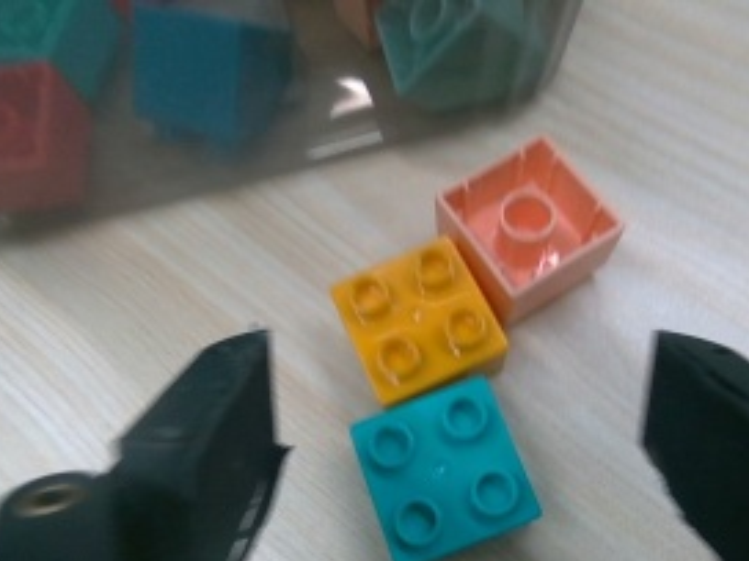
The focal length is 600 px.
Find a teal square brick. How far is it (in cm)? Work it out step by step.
Position in the image: (447, 485)
Edge pixels: (414, 399), (470, 543)
Size in the image = √((470 - 414)² + (543 - 399)²) = 155 px
Real size ≈ 3.1 cm
Depth = focal length × real size / size in the image = 600 × 3.1 / 155 = 12.0 cm
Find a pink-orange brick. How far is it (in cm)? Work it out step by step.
Position in the image: (532, 229)
Edge pixels: (472, 265), (585, 186)
Size in the image = √((585 - 472)² + (265 - 186)²) = 138 px
Real size ≈ 3.3 cm
Depth = focal length × real size / size in the image = 600 × 3.3 / 138 = 14.3 cm
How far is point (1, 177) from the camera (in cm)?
14.2
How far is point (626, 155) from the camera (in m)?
0.169
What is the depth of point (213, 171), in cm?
16.8
